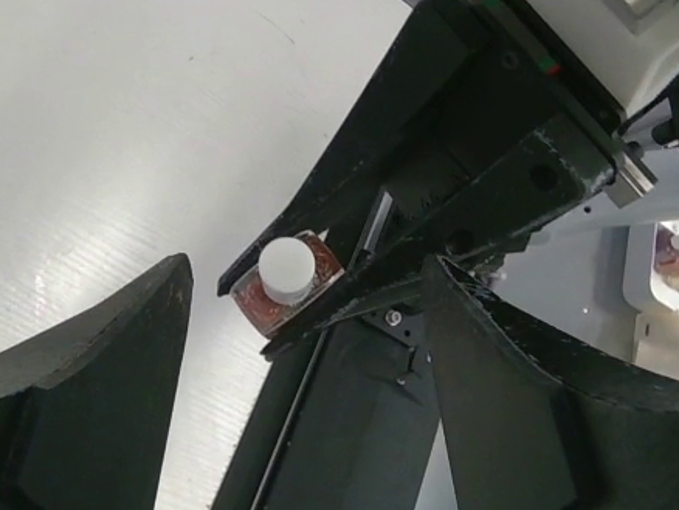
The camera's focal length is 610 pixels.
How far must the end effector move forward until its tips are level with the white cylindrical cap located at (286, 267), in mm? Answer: The fingertips would draw even with the white cylindrical cap located at (286, 267) after a forward move of 20 mm.
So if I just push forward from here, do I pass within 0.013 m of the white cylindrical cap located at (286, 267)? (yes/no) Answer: no
